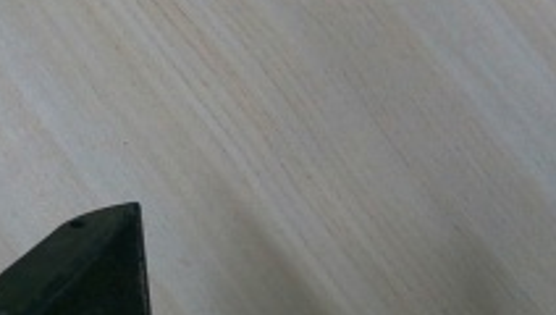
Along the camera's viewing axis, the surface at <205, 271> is 0.128 m out.
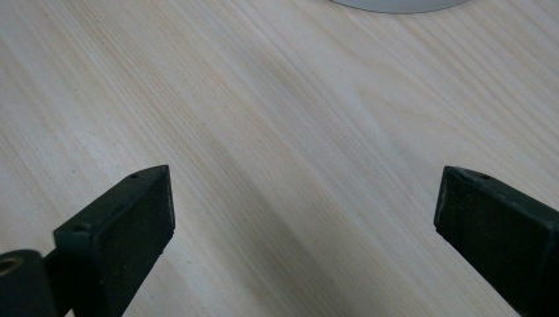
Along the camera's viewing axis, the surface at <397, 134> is 0.155 m out.
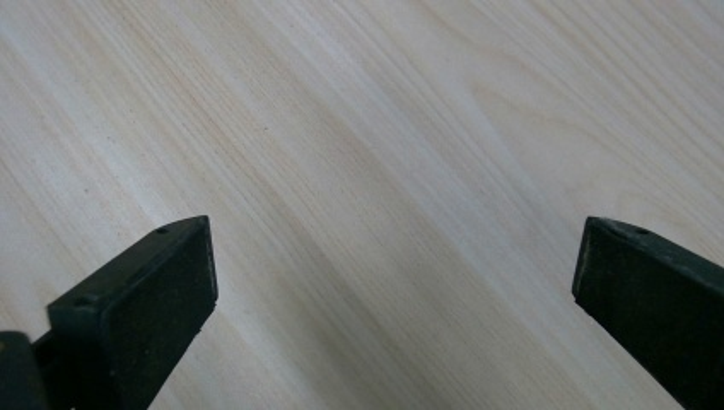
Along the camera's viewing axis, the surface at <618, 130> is 0.156 m out.
